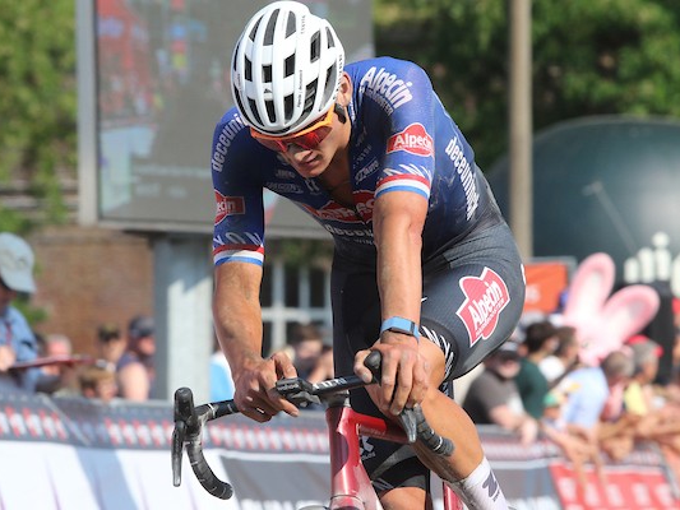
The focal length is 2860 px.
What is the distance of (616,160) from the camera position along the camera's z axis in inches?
1422

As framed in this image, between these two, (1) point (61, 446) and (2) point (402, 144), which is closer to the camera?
(2) point (402, 144)

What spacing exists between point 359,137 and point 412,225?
1.02 m

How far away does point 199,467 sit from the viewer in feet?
25.6

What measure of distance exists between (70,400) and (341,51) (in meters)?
4.94

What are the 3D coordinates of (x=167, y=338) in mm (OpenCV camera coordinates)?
(-986, 478, 16378)

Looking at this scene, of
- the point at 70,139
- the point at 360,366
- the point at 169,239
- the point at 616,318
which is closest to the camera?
the point at 360,366

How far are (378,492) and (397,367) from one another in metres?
2.62

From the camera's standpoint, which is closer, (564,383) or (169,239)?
(169,239)

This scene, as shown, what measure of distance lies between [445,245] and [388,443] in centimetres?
73

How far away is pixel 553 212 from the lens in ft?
117

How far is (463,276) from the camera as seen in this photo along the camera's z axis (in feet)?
30.3

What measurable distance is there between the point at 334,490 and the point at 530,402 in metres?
11.0

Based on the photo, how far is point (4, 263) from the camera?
14.9m

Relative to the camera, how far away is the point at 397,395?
7.45 m

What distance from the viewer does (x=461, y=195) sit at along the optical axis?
31.7ft

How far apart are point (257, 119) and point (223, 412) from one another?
2.82 feet

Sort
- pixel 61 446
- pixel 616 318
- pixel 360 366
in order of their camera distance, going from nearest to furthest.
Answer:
pixel 360 366, pixel 61 446, pixel 616 318

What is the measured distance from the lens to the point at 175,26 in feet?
52.6

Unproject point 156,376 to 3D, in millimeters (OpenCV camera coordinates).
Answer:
(-1071, 711, 16690)

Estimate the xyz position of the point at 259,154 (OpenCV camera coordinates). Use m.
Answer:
(-0.26, -0.33, 9.42)

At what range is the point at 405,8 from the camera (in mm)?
46781

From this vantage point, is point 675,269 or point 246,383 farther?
point 675,269
